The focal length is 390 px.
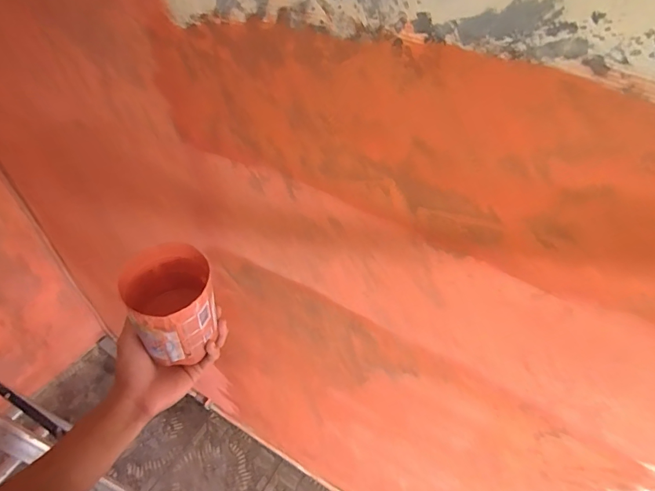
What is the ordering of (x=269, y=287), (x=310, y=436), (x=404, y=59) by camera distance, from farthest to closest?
(x=310, y=436) → (x=269, y=287) → (x=404, y=59)

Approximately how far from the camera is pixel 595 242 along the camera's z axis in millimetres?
440

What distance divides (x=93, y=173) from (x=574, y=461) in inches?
63.71

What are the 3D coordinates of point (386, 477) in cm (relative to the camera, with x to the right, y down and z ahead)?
(18.5, 72.8, 121.2)

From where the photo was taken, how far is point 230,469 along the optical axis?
5.224ft

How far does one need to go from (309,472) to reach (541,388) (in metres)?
1.246

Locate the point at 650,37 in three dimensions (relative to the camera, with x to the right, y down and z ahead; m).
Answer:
(0.264, -0.170, 0.315)

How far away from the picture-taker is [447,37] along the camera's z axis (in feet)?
1.290

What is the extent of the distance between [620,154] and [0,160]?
71.37 inches

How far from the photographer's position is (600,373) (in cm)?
54.9

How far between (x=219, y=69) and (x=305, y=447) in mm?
1346

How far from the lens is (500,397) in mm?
694

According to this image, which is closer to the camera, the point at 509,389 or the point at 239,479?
the point at 509,389

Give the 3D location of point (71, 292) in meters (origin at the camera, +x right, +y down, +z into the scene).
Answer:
(-1.172, 0.213, 1.765)

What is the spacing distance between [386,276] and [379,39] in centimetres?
37.3

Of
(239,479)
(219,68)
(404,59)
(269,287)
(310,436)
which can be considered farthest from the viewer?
(239,479)

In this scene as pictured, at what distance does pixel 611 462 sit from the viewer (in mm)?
645

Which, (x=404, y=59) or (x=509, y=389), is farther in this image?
(x=509, y=389)

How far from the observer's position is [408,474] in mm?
1125

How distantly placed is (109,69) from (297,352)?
75.7 cm

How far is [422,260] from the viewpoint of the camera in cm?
60.0

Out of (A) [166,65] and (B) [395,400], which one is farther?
(B) [395,400]

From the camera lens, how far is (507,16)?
35.5 centimetres
